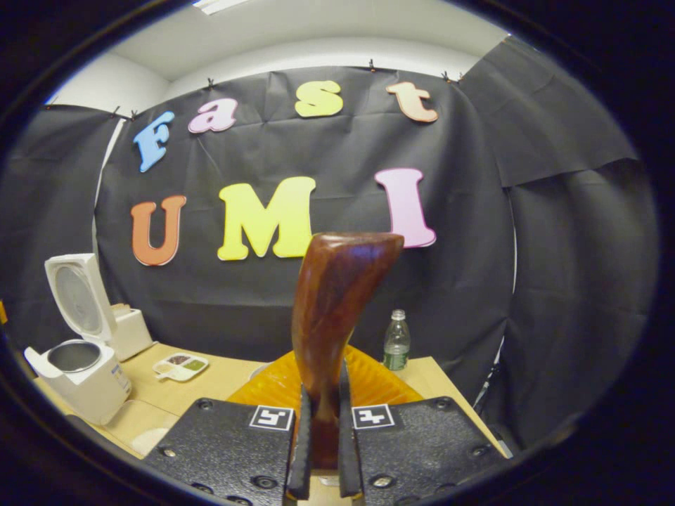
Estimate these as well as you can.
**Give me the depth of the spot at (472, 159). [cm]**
70.5

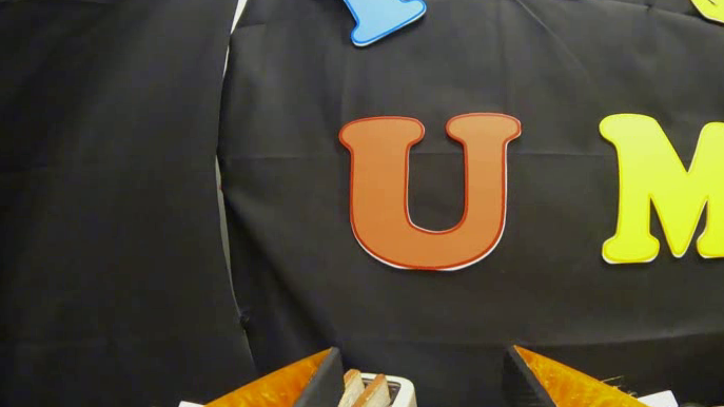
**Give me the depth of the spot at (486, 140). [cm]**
51.2

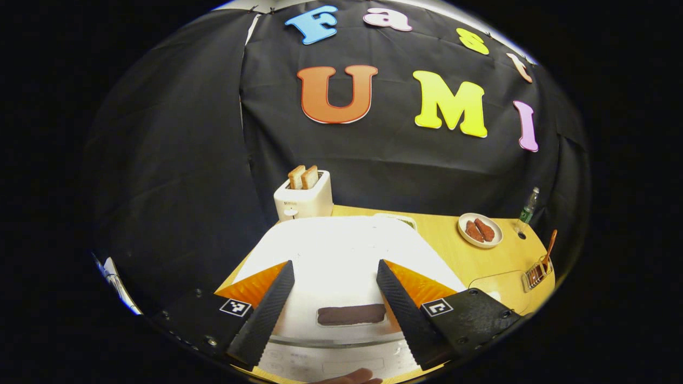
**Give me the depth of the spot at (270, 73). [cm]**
50.1

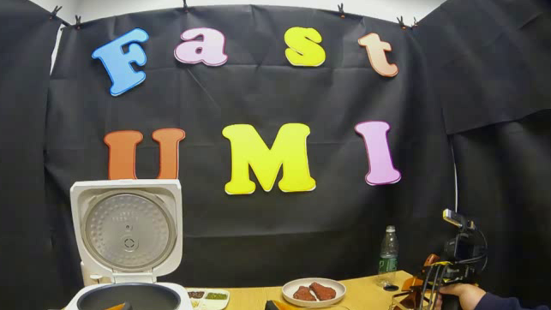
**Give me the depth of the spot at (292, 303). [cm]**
63.4

